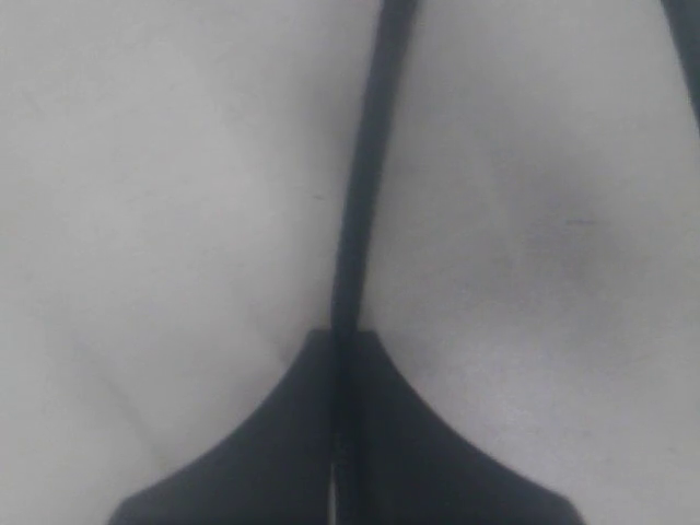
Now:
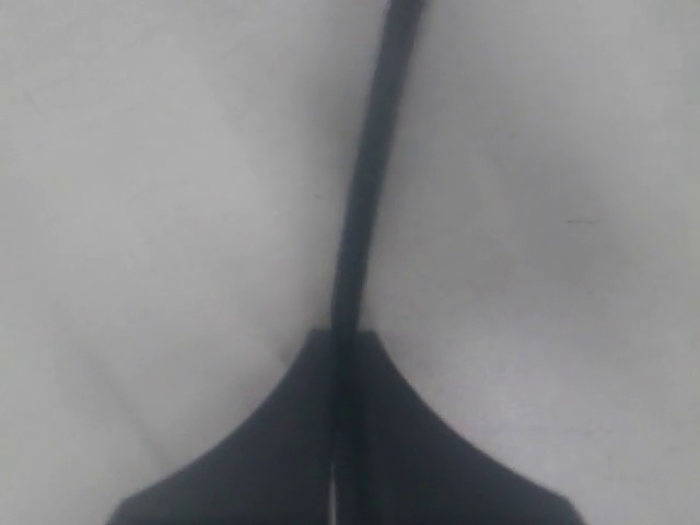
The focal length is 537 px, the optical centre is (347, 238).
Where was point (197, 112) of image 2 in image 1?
[195, 113]
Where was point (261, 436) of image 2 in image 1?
on the gripper
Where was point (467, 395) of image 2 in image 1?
[467, 395]
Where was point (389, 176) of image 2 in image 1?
[387, 176]
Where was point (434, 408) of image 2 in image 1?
[434, 409]
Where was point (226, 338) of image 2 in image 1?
[226, 339]
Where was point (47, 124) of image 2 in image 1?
[46, 126]
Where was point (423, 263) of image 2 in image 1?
[422, 263]
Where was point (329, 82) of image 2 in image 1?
[327, 83]
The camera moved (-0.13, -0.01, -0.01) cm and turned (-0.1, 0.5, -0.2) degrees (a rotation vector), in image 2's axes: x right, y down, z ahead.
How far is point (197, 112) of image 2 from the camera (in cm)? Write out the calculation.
Same point in image 1: (195, 113)
Lens distortion: small
Corrected for the turn = (195, 113) rotated by (0.1, -0.5, 0.2) degrees = (190, 111)
Shift in x = 190 − 197 = -7 px, too small to triangulate
Depth by eye ≈ 11.1 cm
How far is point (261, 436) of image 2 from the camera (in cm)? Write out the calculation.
Same point in image 1: it moves with the camera, so can't triangulate
Depth by eye ≈ 7.3 cm
